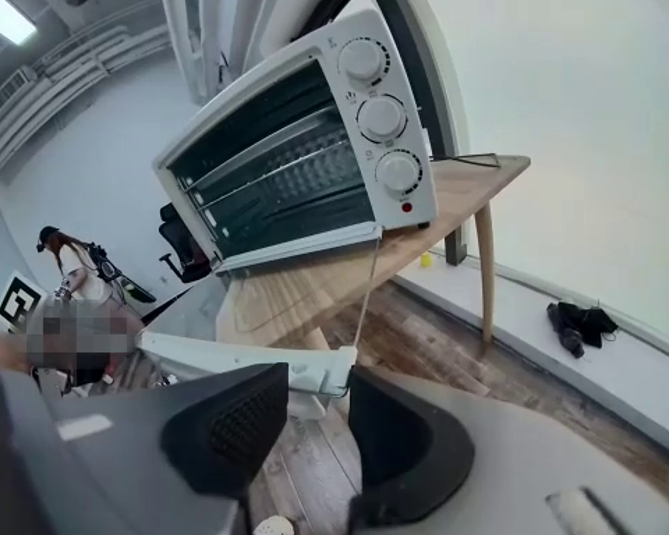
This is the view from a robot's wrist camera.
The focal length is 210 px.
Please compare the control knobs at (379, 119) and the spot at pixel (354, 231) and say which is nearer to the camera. Should be the control knobs at (379, 119).
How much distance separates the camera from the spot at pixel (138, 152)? The camera is 58.8 in from the spot at pixel (138, 152).
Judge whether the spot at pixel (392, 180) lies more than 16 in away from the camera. No.
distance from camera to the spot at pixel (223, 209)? The depth is 15.4 in.
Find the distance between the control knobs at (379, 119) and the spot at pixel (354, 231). Around 5.6 in, point to point.
